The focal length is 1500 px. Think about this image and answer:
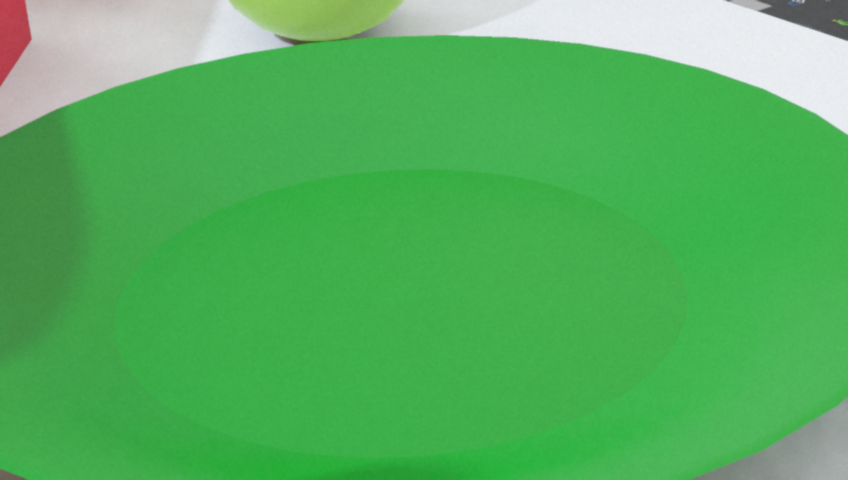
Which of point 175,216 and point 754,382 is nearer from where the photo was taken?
point 754,382

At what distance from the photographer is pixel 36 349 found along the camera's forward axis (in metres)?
0.319

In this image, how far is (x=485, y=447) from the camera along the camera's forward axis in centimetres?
29.1

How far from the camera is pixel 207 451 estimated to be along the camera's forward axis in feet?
0.944

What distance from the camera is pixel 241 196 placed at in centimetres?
39.4

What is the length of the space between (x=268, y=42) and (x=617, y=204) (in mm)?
176

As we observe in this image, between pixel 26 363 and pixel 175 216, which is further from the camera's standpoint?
pixel 175 216

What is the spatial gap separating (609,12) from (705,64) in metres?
0.059

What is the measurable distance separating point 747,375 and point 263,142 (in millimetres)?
168

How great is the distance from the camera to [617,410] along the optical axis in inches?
11.71

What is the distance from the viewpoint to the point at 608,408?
0.984ft

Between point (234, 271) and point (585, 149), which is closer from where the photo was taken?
point (234, 271)

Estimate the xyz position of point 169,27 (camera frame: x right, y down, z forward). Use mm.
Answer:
(-90, -75, 529)

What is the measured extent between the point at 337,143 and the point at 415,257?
6.4 centimetres

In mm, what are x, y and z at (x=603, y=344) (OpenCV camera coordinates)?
(39, 23, 323)

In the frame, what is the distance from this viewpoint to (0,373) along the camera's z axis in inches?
11.87

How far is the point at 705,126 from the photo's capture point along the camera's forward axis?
15.35 inches
